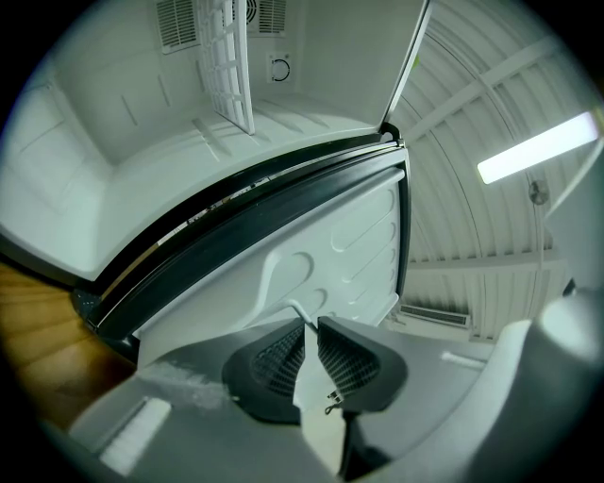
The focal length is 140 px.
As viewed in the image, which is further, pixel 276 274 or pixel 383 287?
pixel 383 287

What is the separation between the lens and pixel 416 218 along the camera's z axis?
1.719 meters

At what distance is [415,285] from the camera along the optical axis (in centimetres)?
222.2

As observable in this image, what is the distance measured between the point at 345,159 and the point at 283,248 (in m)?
0.110

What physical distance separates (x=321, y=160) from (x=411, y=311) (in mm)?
3313

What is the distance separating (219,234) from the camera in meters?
0.087

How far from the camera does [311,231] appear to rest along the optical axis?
0.389 feet

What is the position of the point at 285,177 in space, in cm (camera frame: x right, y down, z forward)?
(-1.8, -5.4, 10.8)

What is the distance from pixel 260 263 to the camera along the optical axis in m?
0.100

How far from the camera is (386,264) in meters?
0.240

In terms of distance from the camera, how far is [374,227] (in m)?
0.189

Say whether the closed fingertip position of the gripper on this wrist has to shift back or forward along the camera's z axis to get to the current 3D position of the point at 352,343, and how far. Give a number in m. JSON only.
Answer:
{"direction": "back", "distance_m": 0.046}

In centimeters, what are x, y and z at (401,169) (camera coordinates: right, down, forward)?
(13.8, -11.2, 17.3)

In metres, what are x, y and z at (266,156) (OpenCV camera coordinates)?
(-0.038, -0.084, 0.118)

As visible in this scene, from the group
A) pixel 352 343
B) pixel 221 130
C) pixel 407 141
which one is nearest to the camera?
pixel 352 343

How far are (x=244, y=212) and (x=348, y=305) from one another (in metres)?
0.195

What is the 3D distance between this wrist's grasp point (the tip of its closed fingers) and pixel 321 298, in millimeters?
61

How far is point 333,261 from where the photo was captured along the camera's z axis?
162 millimetres

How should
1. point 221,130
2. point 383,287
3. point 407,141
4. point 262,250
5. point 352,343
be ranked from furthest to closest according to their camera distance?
1. point 407,141
2. point 383,287
3. point 221,130
4. point 262,250
5. point 352,343

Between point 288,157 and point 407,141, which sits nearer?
point 288,157

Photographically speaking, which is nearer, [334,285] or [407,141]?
[334,285]

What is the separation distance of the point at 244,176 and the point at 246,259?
0.076 m

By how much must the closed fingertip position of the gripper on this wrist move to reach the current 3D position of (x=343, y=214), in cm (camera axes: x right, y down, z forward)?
(2.8, -8.4, 2.7)

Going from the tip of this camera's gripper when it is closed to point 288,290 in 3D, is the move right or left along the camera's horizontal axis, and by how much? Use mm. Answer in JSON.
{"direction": "left", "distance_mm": 27}

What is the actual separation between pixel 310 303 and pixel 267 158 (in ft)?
0.528

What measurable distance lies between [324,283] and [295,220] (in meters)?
0.086

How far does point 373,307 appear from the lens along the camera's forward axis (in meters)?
0.259
